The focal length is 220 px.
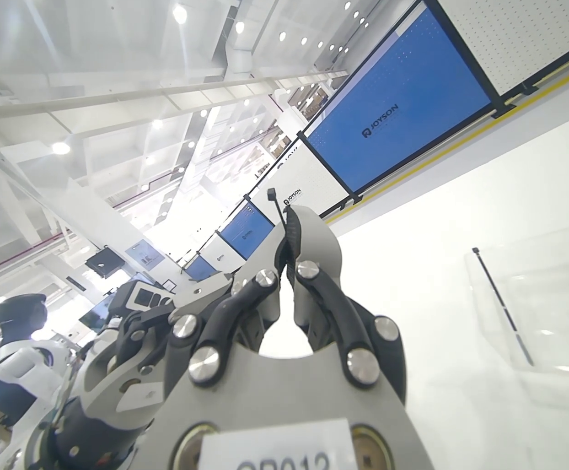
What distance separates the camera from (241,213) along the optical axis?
341.5 cm

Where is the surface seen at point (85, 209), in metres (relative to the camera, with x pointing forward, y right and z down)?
(5.152, -4.854, -0.643)

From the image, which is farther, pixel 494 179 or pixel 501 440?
pixel 494 179

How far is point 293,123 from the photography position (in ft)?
26.53

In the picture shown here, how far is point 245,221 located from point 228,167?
5114 mm

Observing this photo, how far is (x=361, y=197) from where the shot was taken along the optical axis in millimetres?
2528

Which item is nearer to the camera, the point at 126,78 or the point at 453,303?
the point at 453,303

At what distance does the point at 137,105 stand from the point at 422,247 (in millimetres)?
7629

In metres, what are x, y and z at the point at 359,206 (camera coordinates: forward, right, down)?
(2.390, 0.916, -0.347)

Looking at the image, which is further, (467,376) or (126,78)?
(126,78)

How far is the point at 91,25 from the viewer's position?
14.312ft

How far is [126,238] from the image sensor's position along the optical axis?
539.4 cm

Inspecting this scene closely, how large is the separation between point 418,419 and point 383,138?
7.818 feet

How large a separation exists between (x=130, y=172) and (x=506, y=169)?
29.004 ft

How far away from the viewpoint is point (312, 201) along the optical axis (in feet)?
9.25

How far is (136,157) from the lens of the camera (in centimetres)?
660.9

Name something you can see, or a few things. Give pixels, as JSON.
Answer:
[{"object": "zip tie", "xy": [276, 204]}]

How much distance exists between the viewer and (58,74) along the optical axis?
4.59m
